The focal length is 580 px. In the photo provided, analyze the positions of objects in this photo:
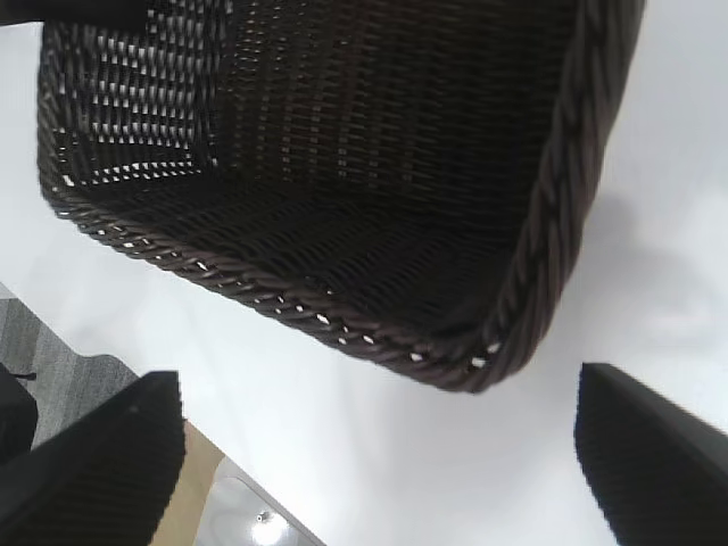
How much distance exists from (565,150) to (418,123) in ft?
0.50

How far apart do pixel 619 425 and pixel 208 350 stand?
0.33 m

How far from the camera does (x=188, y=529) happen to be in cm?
40.6

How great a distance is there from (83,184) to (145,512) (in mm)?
262

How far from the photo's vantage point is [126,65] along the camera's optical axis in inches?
13.49

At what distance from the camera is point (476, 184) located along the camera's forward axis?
0.917 ft

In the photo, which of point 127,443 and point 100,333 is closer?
point 127,443

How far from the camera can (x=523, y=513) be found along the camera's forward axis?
0.27m

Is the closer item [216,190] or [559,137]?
[559,137]

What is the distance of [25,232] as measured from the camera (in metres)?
0.51

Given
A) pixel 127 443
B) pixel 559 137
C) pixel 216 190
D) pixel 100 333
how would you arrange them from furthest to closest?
pixel 100 333
pixel 216 190
pixel 559 137
pixel 127 443

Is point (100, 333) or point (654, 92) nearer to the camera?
point (654, 92)

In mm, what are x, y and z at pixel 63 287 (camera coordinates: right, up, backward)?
(-250, -22, -483)

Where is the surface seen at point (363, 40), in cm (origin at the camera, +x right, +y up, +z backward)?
(-0.2, 11.9, -31.7)

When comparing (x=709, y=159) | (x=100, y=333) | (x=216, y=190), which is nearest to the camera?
(x=709, y=159)

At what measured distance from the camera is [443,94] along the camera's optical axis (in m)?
0.29

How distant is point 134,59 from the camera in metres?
0.34

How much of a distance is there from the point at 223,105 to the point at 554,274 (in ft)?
0.89

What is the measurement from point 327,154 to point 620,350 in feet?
0.59

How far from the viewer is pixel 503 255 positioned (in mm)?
263

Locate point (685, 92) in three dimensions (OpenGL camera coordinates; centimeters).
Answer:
(13.0, 6.9, -24.2)

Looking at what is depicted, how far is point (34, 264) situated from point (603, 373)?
20.22 inches

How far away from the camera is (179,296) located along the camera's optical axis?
40.9 centimetres
